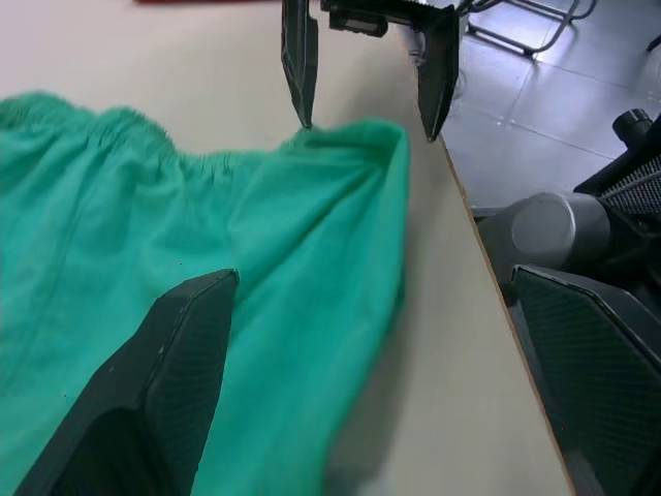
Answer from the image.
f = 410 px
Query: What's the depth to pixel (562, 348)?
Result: About 8.1 cm.
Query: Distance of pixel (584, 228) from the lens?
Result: About 37.4 cm.
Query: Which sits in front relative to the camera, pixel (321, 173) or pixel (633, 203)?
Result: Pixel (321, 173).
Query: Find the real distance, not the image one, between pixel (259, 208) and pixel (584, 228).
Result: About 31.6 cm.
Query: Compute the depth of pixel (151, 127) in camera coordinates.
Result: About 24.7 cm.
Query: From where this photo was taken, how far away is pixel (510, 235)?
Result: About 44.0 cm.
